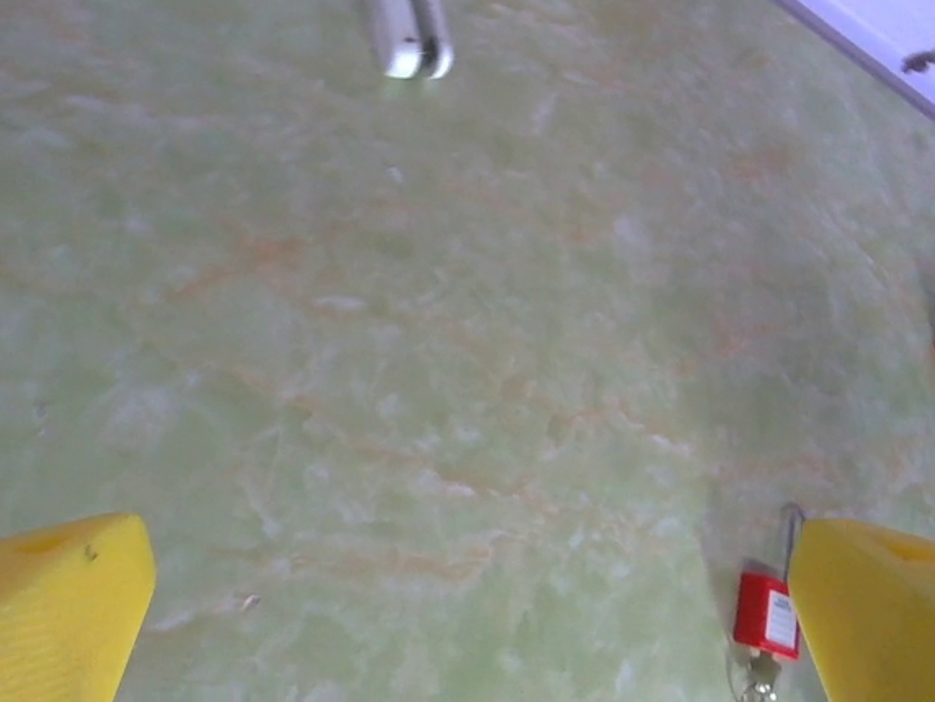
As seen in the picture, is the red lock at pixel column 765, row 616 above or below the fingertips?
Below
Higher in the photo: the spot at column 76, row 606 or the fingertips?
The fingertips
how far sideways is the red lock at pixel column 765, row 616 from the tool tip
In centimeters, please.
Right: 19.2 centimeters
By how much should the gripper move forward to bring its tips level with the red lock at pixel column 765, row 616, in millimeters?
200 millimeters
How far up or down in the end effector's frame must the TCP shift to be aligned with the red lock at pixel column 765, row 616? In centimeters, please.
Down: 30.4 centimeters
